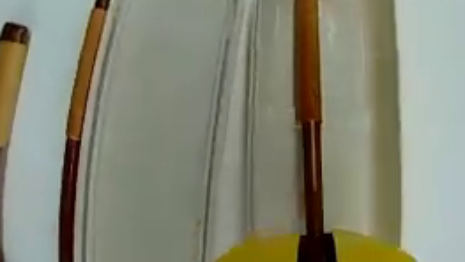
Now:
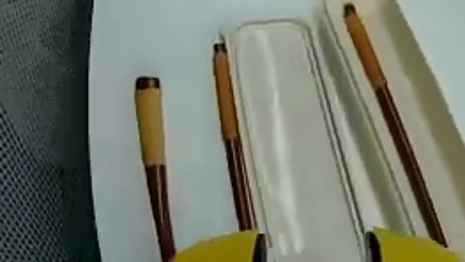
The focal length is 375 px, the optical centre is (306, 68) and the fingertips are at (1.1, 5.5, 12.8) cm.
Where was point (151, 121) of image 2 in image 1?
[4, 85]
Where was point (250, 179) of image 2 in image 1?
[78, 197]
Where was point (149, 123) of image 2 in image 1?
[2, 87]
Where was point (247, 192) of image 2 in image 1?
[71, 213]
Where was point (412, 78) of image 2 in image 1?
[375, 111]
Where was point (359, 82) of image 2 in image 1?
[280, 89]
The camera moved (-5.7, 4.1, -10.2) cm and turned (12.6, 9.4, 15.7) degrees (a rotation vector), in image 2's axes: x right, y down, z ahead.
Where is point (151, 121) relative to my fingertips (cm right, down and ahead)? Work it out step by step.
Same point in image 1: (4, 85)
Lens distortion: too large to triangulate
Depth ~ 19.7 cm
Right of the camera ~ -8.7 cm
Down from the camera ~ 3.0 cm
Offset = (right, down, depth) - fingertips = (-8.7, 3.0, 19.7) - (1.1, 5.5, 12.8) = (-9.8, -2.5, 6.9) cm
Would closing now pinch that exact spot? no
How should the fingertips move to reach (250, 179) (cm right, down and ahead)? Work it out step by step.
Same point in image 1: (78, 197)
Lens distortion: too large to triangulate
Depth ~ 19.7 cm
Right of the camera ~ -3.1 cm
Down from the camera ~ 6.1 cm
Offset = (right, down, depth) - fingertips = (-3.1, 6.1, 19.7) - (1.1, 5.5, 12.8) = (-4.2, 0.6, 6.9) cm
Would closing now pinch that exact spot? no
